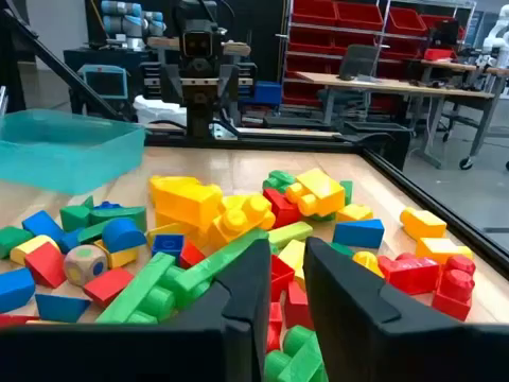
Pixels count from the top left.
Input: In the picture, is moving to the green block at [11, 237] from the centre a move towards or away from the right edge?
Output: away from
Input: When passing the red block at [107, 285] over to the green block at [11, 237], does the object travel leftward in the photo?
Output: yes
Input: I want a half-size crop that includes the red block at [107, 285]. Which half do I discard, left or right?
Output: right
